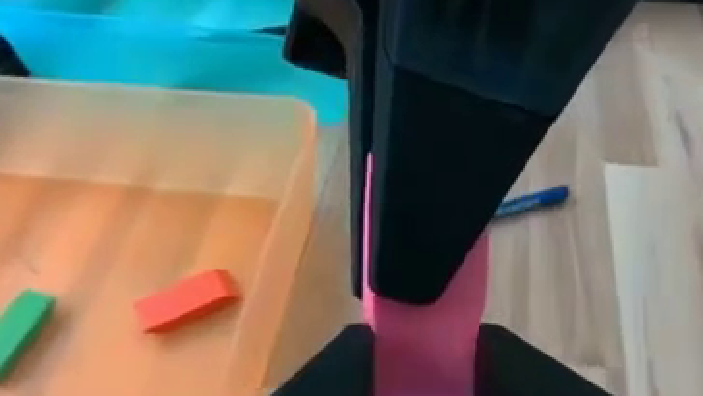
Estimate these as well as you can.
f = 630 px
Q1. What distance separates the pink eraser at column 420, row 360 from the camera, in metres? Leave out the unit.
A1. 0.101

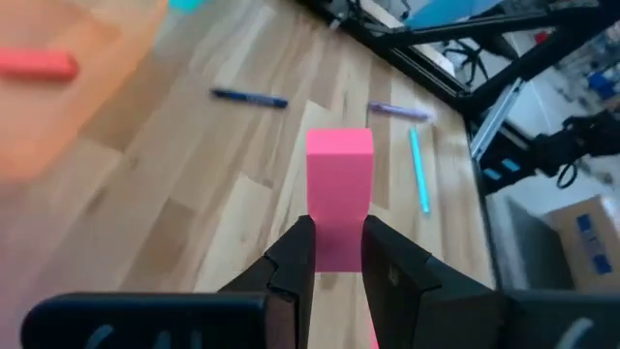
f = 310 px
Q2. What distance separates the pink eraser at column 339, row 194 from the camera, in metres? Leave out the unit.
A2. 0.098

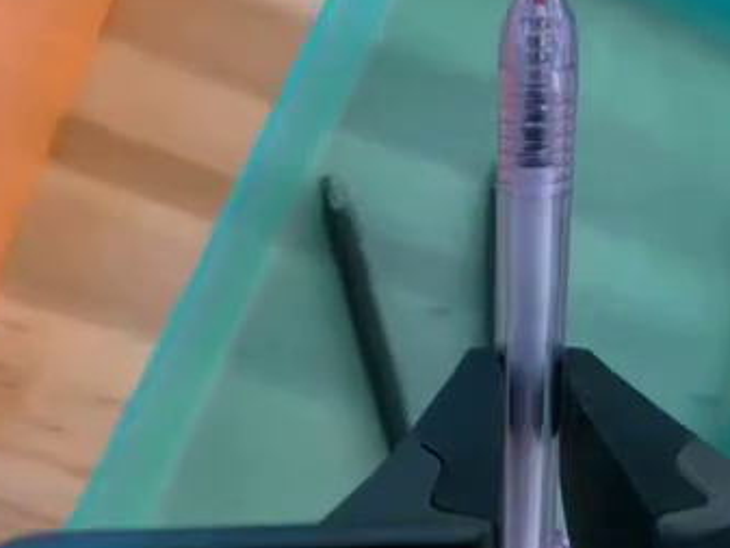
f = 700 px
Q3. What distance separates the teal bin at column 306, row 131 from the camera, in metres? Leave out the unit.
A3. 0.244

